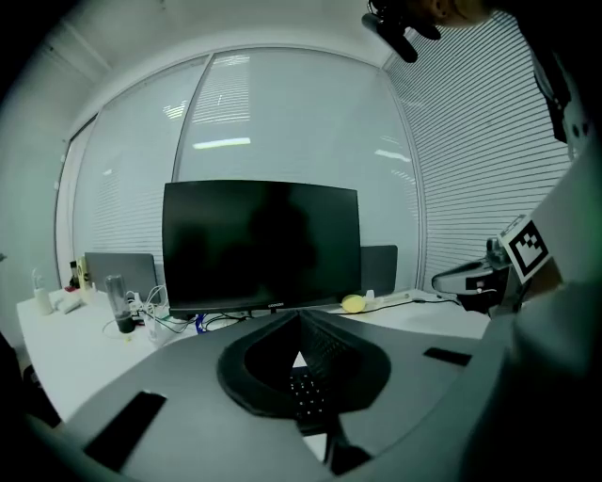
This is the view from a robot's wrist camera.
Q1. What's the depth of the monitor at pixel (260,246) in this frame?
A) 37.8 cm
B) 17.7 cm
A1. A) 37.8 cm

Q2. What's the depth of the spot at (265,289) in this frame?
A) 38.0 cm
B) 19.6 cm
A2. A) 38.0 cm

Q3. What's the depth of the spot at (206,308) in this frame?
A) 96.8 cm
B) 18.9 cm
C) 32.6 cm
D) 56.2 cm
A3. C) 32.6 cm

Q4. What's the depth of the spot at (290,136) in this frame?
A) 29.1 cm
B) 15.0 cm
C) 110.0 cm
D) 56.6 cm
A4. D) 56.6 cm

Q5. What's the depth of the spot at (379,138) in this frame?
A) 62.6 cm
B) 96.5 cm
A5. A) 62.6 cm

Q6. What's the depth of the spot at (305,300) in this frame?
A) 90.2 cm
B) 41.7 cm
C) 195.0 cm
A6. B) 41.7 cm

